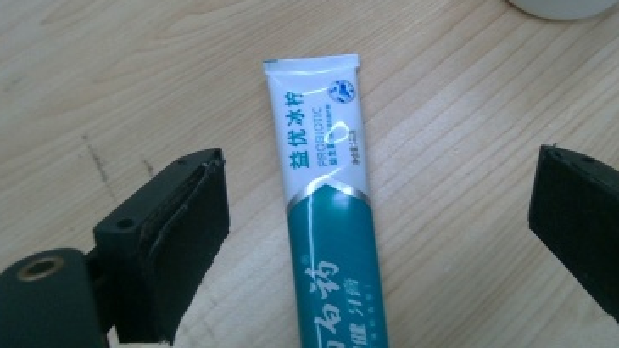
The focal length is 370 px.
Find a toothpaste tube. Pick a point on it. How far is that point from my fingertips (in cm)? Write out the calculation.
Where the fingertips would meet: pixel (372, 168), depth ≈ 11.4 cm
Toothpaste tube: pixel (312, 82), depth ≈ 17.1 cm
Ahead = object depth - fingertip depth = 17.1 - 11.4 = 5.7 cm
Right of the fingertips ≈ -2.3 cm
Down from the fingertips ≈ -3.6 cm
Distance = sqrt(ahead^2 + right^2 + down^2) = sqrt(5.7^2 + (-2.3)^2 + (-3.6)^2) = 7.1 cm
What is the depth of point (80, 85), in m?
0.20
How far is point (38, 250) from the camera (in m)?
0.17
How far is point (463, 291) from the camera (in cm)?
15.1
